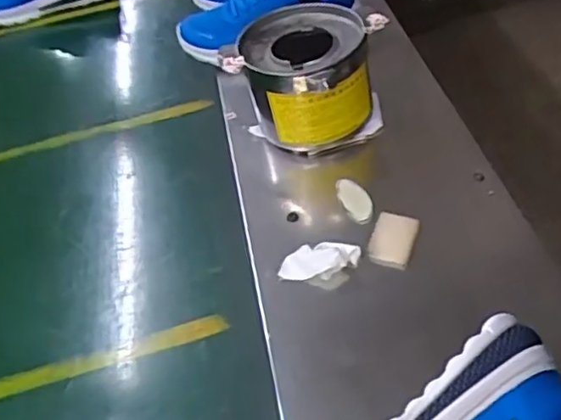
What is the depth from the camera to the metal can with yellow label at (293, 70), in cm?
71.7
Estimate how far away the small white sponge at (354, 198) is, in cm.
64.3
